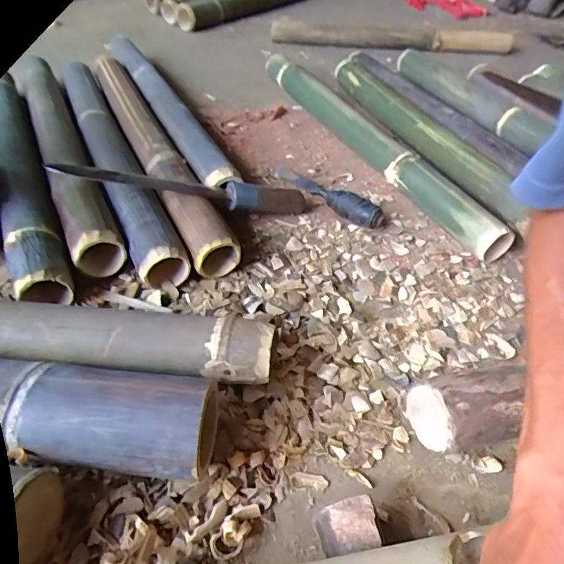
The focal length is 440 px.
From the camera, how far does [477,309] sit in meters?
0.532

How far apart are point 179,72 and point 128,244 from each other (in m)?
0.648

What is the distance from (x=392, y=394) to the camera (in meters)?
0.452

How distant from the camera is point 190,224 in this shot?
526 mm

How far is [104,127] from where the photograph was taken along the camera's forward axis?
705 millimetres

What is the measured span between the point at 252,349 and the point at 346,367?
123 mm

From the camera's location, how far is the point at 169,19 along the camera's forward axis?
136.6 centimetres

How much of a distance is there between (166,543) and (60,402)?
0.133 metres

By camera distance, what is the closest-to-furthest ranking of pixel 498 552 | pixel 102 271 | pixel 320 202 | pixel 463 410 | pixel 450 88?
pixel 498 552 → pixel 463 410 → pixel 102 271 → pixel 320 202 → pixel 450 88

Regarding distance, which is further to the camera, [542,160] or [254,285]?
[254,285]

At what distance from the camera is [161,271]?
498mm

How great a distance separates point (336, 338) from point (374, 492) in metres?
0.159

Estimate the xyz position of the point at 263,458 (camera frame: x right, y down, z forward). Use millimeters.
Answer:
(-16, 156, 392)

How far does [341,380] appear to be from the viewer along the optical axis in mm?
457

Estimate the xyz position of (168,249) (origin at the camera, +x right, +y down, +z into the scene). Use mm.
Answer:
(-127, -36, 492)

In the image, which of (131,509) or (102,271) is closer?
(131,509)

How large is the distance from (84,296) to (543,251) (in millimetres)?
443

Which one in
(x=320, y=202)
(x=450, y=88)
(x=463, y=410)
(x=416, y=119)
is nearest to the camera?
(x=463, y=410)

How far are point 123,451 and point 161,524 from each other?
0.067m

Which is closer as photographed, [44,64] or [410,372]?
[410,372]

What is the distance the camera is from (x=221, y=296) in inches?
20.45

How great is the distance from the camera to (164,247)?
493 mm

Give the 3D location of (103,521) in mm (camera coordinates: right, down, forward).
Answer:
(-136, 183, 338)
